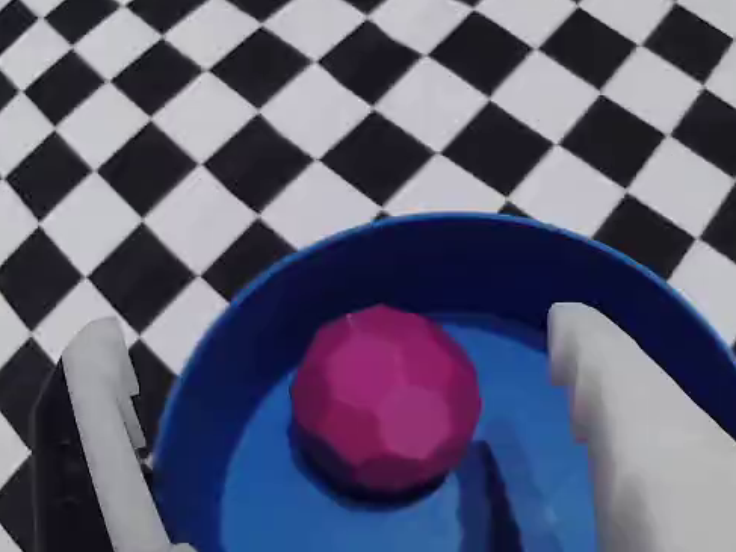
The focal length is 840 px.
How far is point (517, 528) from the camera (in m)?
0.148
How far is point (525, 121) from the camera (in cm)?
20.1
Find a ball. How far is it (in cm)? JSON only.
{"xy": [386, 404], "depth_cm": 13.8}
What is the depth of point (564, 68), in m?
0.210
